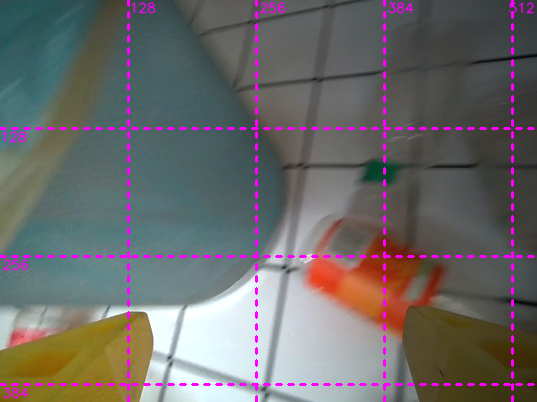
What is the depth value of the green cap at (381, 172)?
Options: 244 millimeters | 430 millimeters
244 millimeters
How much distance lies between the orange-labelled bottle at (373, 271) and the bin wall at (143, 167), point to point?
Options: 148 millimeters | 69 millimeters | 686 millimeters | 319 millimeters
148 millimeters
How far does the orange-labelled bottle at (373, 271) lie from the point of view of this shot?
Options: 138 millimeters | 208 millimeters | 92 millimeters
208 millimeters
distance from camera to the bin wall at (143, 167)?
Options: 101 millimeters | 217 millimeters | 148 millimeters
148 millimeters
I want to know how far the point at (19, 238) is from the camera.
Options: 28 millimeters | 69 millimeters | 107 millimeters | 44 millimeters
107 millimeters
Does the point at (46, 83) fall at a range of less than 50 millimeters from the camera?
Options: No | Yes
No
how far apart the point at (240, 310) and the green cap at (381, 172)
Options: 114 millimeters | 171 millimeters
171 millimeters
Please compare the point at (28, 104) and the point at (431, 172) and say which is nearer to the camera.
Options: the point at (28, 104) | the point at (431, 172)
the point at (28, 104)
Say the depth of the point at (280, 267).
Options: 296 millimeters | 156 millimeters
296 millimeters
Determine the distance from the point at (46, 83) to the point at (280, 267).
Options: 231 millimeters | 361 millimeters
231 millimeters
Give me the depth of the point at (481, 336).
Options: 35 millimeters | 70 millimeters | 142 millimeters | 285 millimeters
70 millimeters
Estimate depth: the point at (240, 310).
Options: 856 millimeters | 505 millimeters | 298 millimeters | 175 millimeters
298 millimeters
